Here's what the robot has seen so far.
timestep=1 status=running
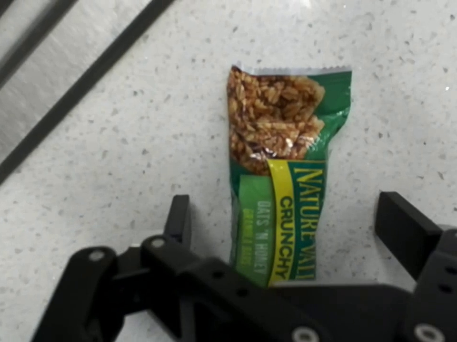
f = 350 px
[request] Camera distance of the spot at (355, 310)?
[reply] 8.6 centimetres
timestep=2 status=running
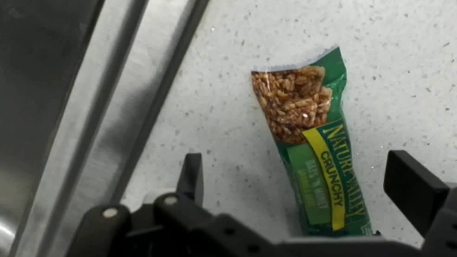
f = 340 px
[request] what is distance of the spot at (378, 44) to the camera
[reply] 19.3 centimetres
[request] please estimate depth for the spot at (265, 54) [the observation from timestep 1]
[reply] 15.2 centimetres
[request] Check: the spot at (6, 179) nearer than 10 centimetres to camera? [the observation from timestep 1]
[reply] No
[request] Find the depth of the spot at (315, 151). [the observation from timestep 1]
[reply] 14.0 centimetres
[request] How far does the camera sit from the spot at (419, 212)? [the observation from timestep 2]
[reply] 13.3 centimetres
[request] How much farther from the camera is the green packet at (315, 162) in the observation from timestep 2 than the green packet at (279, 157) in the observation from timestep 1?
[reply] 4.9 centimetres
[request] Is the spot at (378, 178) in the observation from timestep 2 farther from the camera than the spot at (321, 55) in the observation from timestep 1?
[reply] Yes
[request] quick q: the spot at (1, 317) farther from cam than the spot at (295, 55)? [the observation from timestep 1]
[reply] Yes
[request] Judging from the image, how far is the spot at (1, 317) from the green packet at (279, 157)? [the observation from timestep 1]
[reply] 17.2 centimetres
